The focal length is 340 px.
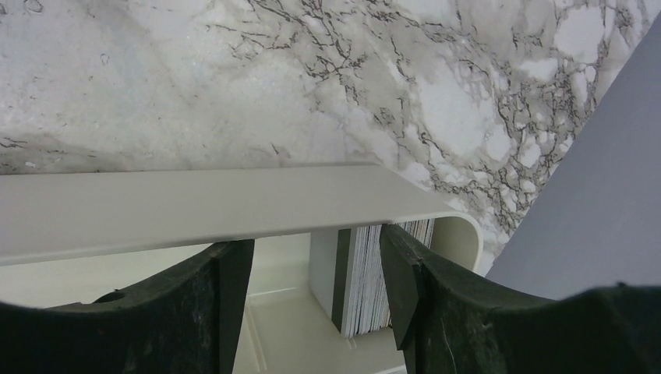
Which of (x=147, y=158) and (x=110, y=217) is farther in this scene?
(x=147, y=158)

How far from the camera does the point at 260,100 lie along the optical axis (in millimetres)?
184

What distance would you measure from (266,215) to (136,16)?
0.107m

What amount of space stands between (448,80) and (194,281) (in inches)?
8.10

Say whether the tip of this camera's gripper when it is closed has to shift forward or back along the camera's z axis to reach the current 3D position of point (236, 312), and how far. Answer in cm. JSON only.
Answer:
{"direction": "back", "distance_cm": 3.0}

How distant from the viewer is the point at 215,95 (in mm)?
174

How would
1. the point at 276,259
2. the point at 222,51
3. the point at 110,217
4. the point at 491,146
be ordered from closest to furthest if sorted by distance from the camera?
1. the point at 110,217
2. the point at 222,51
3. the point at 276,259
4. the point at 491,146

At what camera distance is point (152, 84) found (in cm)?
16.2

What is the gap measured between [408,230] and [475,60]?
136mm

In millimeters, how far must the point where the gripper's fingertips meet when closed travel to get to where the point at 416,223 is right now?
54

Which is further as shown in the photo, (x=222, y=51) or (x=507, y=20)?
(x=507, y=20)

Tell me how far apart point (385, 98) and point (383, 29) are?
0.040 meters

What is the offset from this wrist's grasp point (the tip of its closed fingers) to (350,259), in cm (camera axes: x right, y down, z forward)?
(1.6, 2.0, 3.2)

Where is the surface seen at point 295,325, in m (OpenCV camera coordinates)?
(-0.024, 0.084, 0.209)

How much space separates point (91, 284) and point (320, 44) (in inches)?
7.22

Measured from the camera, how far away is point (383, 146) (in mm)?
227

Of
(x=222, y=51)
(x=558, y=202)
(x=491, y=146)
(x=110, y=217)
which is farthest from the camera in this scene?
(x=558, y=202)

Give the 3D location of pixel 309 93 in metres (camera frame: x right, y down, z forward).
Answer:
(-0.013, -0.055, 0.193)

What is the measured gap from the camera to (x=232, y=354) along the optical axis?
4.50 inches

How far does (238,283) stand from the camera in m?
0.123

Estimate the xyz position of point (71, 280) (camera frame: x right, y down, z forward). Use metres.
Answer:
(-0.142, 0.050, 0.181)

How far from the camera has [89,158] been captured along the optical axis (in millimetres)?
163

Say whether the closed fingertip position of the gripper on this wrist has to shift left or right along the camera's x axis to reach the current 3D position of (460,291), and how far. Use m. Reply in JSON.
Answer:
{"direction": "right", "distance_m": 0.035}

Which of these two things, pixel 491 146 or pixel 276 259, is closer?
pixel 276 259

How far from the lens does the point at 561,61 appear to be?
0.261m

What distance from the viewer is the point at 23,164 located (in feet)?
0.506
